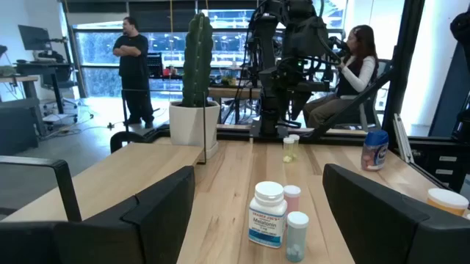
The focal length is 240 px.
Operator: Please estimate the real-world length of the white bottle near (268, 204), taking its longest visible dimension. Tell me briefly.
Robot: The physical length of the white bottle near (268, 204) comes to roughly 9 centimetres.
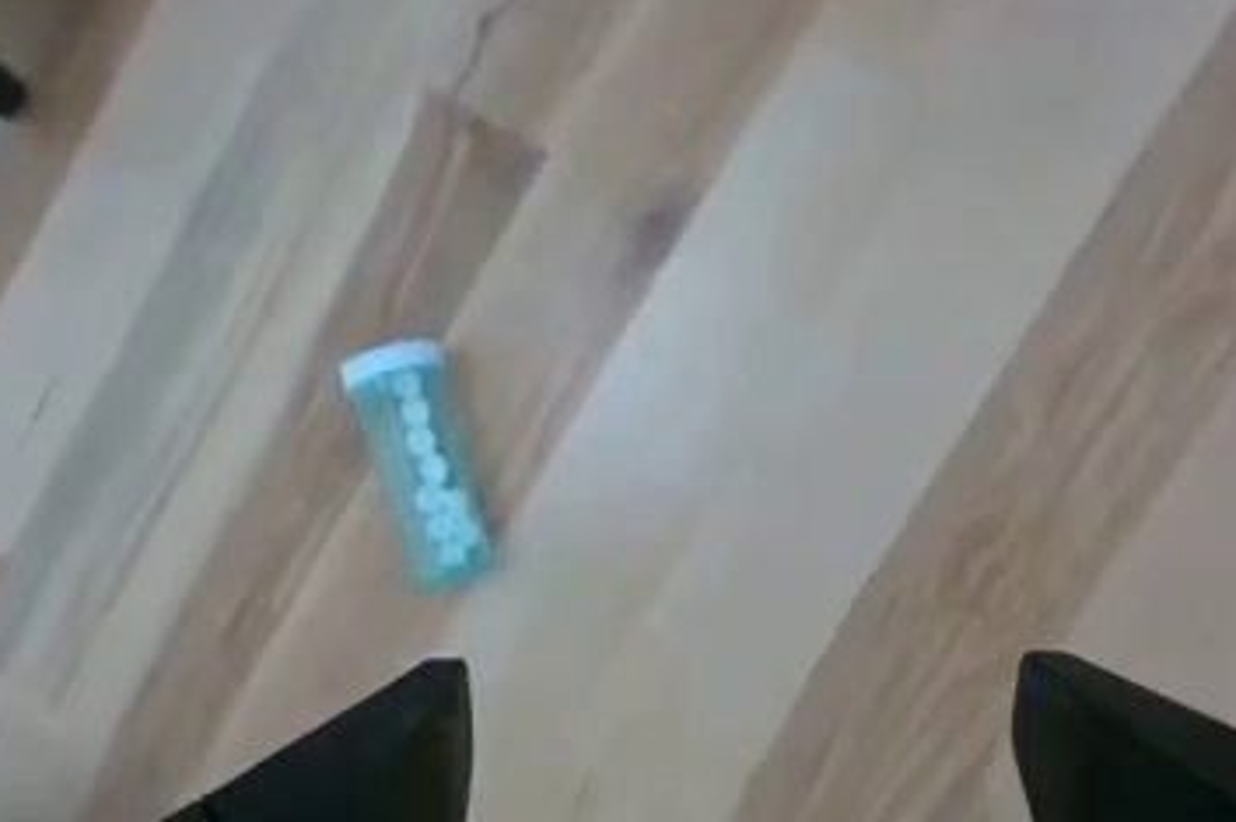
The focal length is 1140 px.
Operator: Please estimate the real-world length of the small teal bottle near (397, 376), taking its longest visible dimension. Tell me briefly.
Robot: The physical length of the small teal bottle near (397, 376) comes to roughly 7 centimetres.
